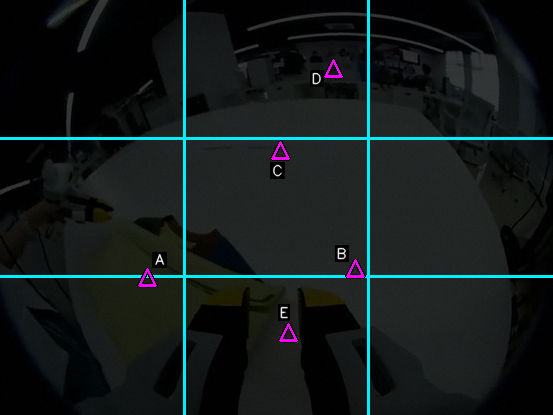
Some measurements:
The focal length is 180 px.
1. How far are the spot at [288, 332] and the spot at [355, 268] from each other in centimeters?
9
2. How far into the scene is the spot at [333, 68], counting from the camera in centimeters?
164
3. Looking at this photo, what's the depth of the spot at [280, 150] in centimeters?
39
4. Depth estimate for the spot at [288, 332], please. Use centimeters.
13
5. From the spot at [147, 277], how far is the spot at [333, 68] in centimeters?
246
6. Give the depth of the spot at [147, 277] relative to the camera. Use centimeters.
20
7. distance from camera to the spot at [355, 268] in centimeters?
17
